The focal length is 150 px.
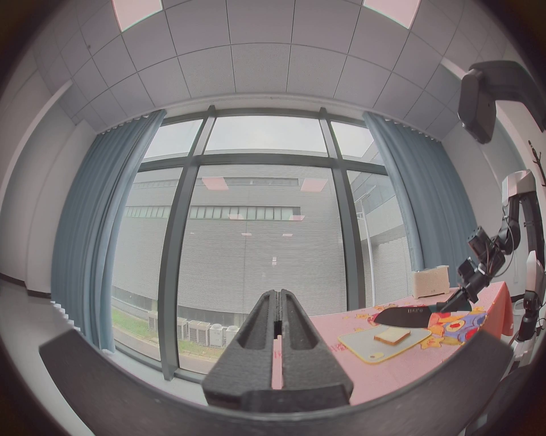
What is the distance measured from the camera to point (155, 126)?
1327 mm

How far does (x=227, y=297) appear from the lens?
1.032m

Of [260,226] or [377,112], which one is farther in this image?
[377,112]

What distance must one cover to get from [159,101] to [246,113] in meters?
1.277

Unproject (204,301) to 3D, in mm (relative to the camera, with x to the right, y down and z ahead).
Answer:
(-539, 676, 1011)

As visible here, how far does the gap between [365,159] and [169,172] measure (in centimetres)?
212.8

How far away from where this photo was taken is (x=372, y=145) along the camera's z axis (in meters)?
1.550

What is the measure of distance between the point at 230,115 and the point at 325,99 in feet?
4.051

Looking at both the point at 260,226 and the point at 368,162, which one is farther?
the point at 368,162

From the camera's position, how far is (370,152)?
151.4 centimetres

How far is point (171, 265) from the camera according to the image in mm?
989

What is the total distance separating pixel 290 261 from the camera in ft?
3.729

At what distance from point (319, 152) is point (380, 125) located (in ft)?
3.139

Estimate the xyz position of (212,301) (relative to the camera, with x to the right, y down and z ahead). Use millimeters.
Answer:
(-474, 665, 1017)

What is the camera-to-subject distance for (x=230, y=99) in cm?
154.2

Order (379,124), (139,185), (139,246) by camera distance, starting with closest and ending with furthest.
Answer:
(139,246)
(139,185)
(379,124)

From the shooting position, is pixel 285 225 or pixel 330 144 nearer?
pixel 285 225

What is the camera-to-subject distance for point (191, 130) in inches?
57.29

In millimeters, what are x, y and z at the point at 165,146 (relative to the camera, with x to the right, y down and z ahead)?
(-1230, -799, 1381)

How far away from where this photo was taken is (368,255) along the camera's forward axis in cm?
113.2

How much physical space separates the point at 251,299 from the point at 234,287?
0.163 metres

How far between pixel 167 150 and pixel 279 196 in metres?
1.353

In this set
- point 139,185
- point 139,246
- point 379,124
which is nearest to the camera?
point 139,246
